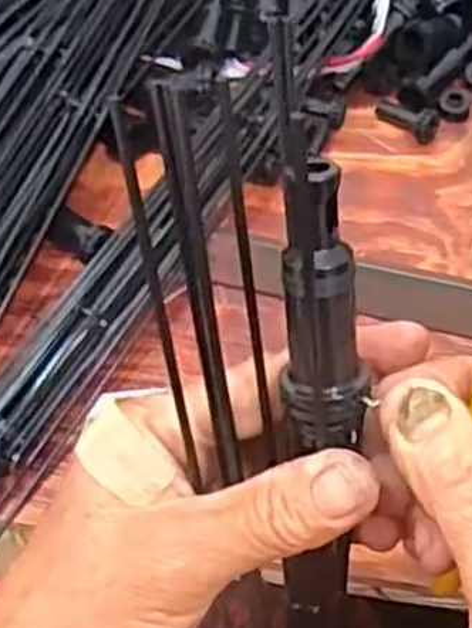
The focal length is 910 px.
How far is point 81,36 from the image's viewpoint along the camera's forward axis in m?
0.535

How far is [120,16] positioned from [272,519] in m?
0.387

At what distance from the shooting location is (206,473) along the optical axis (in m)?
0.256

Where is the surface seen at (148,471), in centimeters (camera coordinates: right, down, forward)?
(-2.4, 4.4, 25.5)

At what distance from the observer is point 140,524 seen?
240 millimetres

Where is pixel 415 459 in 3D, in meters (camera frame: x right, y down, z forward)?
(0.046, 0.037, 0.227)

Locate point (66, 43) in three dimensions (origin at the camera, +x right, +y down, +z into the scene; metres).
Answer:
(-0.095, -0.152, 0.532)

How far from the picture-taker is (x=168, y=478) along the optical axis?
0.254m

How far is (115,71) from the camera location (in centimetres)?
53.4

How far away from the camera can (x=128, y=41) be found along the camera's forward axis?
0.539 m

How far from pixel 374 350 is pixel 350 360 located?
0.044ft

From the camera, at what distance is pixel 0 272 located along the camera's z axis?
1.617ft

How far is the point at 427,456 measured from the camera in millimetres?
225

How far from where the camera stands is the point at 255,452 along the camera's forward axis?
0.263 m
